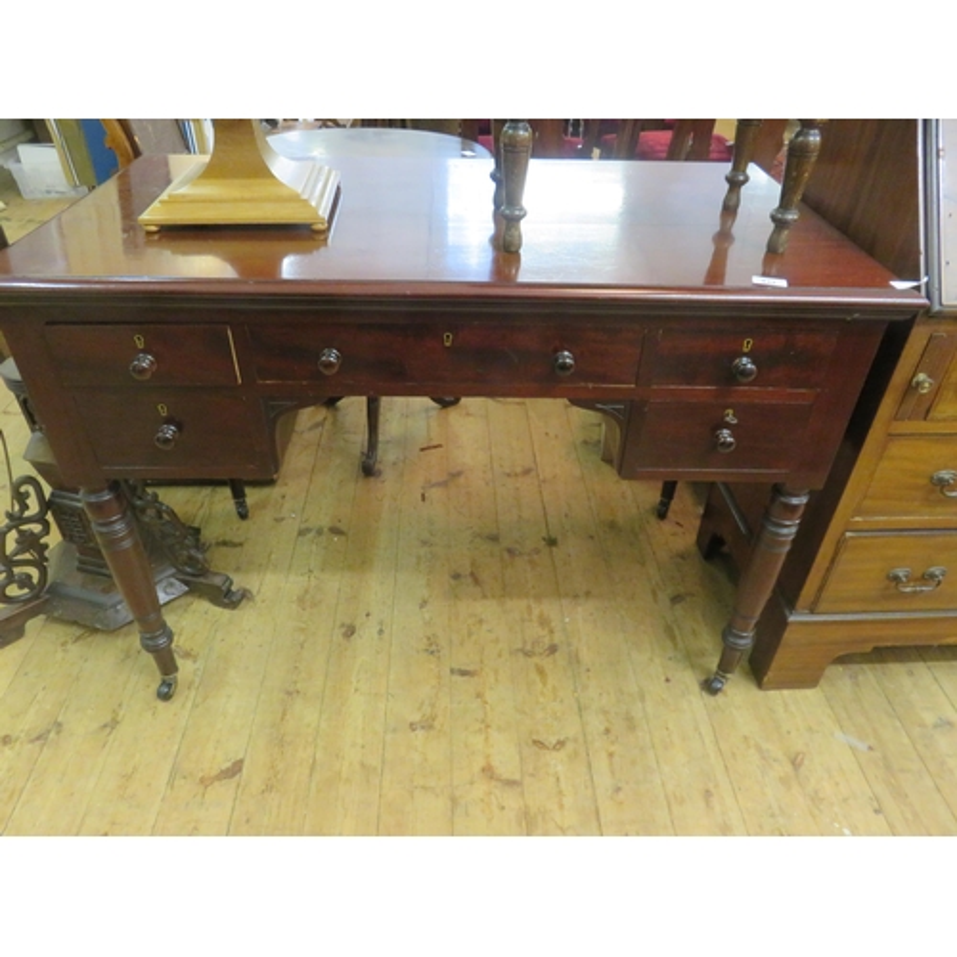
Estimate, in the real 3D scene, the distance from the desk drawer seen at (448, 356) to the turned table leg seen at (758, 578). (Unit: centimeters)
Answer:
about 62.5 cm
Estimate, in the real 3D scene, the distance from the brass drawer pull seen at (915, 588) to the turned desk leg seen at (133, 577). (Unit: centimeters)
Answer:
about 124.5 cm
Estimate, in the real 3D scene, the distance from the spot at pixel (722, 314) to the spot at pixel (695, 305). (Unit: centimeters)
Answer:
about 4.2 cm
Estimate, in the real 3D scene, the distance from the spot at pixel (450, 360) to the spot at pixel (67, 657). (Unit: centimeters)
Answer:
about 94.5 cm
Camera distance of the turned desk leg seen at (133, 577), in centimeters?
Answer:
about 153.0 cm
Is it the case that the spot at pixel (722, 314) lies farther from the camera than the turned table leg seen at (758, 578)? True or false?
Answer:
false
